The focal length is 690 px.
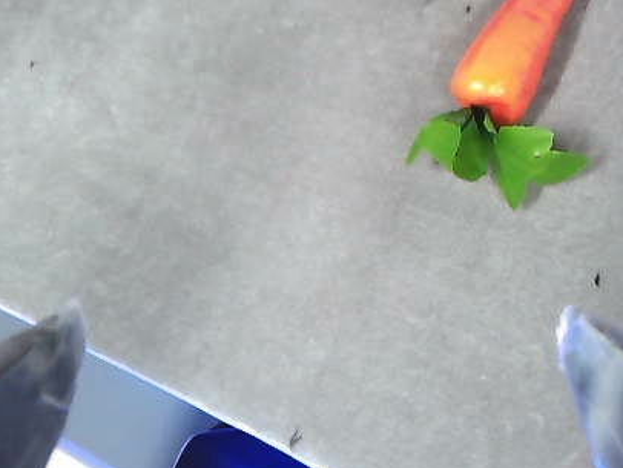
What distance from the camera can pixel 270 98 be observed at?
40.6 cm

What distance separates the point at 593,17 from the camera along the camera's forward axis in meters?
0.353

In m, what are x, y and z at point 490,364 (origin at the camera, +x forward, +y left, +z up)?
(0.326, -0.084, -0.061)

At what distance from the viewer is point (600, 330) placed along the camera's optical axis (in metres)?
0.122

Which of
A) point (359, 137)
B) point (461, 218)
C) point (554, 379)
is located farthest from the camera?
point (359, 137)

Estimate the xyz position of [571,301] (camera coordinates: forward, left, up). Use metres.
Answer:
(0.321, -0.120, -0.031)

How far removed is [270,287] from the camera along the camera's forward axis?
37.4 centimetres

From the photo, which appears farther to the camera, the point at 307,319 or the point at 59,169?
the point at 59,169

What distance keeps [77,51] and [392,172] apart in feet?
0.796

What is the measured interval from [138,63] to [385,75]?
0.167 meters

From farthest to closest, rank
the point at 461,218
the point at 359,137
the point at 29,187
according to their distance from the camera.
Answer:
the point at 29,187 > the point at 359,137 > the point at 461,218

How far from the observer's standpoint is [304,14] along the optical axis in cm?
41.4

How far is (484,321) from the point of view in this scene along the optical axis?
33.2 centimetres

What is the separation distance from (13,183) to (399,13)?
0.884 feet

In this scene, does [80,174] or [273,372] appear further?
[80,174]

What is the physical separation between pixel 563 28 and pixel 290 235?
0.182 metres

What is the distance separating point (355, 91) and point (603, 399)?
293 mm

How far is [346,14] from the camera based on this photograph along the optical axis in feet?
1.326

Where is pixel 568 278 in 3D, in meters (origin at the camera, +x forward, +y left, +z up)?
(0.324, -0.120, -0.021)

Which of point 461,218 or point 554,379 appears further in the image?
point 461,218

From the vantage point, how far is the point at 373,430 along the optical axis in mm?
336

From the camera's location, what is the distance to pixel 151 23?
45.2 centimetres

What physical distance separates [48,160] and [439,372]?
28.3cm
